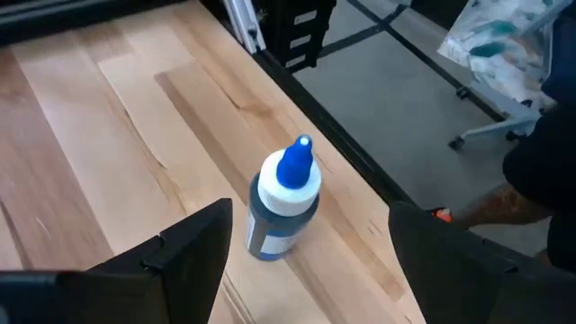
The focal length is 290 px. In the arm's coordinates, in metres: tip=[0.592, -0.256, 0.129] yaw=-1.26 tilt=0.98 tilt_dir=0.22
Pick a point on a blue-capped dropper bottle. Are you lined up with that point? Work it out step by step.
Blue-capped dropper bottle: at (283, 197)
Where the gripper would land if lowered straight down: (287, 284)
Error right in the picture ≈ -0.012 m
Error up in the picture ≈ 0.013 m
Picture right, in the arm's axes = (cos(yaw), sin(yaw)) = (cos(-1.26), sin(-1.26)) = (0.306, -0.952)
Picture up, in the arm's axes = (-sin(yaw), cos(yaw)) = (0.952, 0.306)
Move = error right × picture right + error up × picture up = -0.012 × (0.306, -0.952) + 0.013 × (0.952, 0.306) = (0.009, 0.015) m
Target = tip + move = (0.592, -0.256) + (0.009, 0.015) = (0.601, -0.241) m
Length of the move = √(0.009² + 0.015²) = 0.017 m
Lined up (within 0.02 m)? 0.017 < 0.02, so yes
